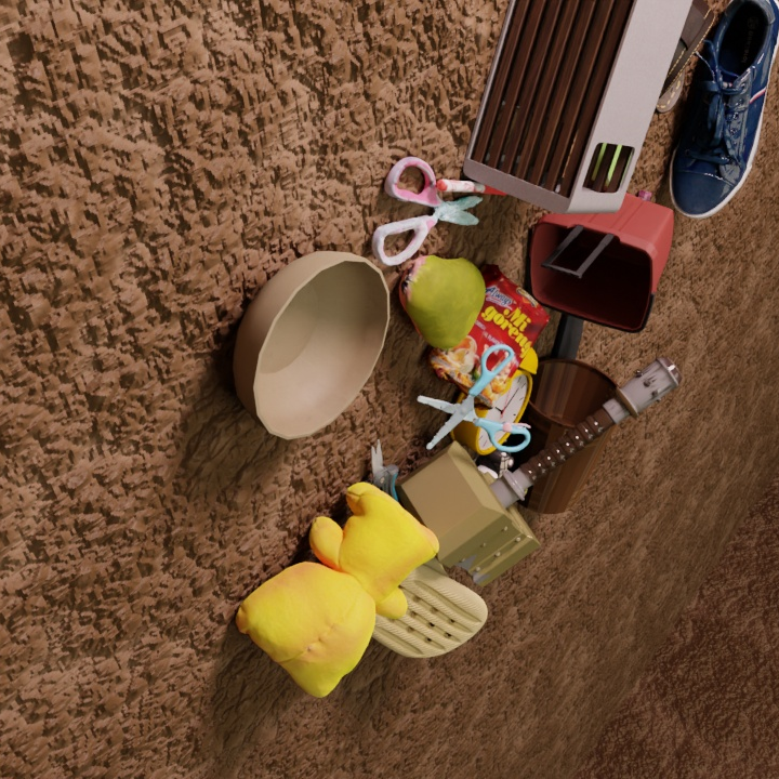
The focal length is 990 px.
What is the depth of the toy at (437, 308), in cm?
92.5
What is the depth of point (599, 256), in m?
1.02
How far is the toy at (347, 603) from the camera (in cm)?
94.0
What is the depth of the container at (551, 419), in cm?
126.7
